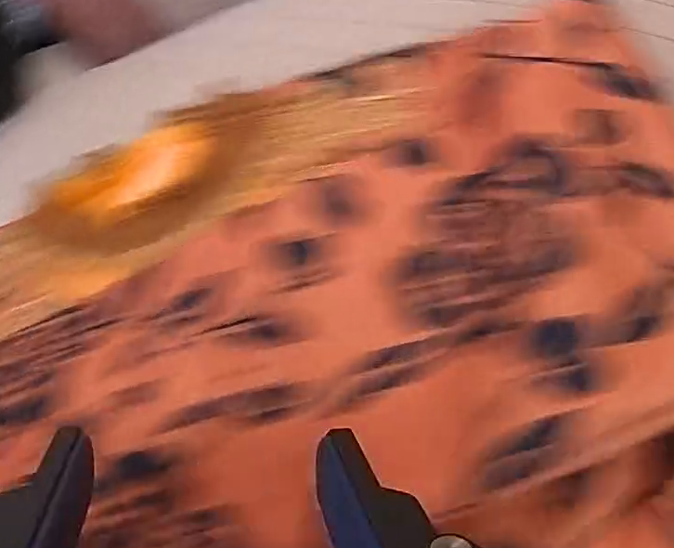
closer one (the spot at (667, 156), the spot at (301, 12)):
The spot at (667, 156)
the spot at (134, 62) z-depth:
361 mm
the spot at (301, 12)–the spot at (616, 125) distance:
224 mm
